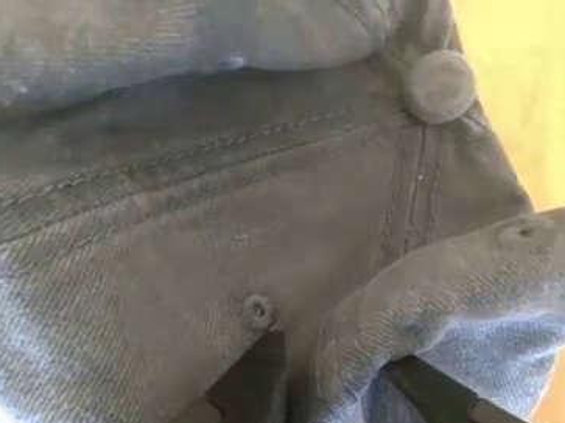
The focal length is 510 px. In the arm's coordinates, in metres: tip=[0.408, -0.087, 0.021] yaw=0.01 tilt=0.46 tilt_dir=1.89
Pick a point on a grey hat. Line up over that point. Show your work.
Grey hat: pixel (128, 232)
Going straight down, the gripper lands at: (313, 366)
Offset right in the image ~ -0.035 m
Offset up in the image ~ 0.026 m
Image right, in the arm's axes = (cos(yaw), sin(yaw)) = (cos(0.01), sin(0.01)) = (1.000, 0.010)
Image up, in the arm's axes = (-sin(yaw), cos(yaw)) = (-0.010, 1.000)
Move = offset right * image right + offset up * image up = -0.035 * (1.000, 0.010) + 0.026 * (-0.010, 1.000) = (-0.035, 0.026) m
Goal = tip + move = (0.408, -0.087) + (-0.035, 0.026) = (0.373, -0.061) m
Length of the move = sqrt((-0.035)**2 + 0.026**2) = 0.044 m
Lined up already (within 0.02 m)? 0.044 >= 0.02, so no
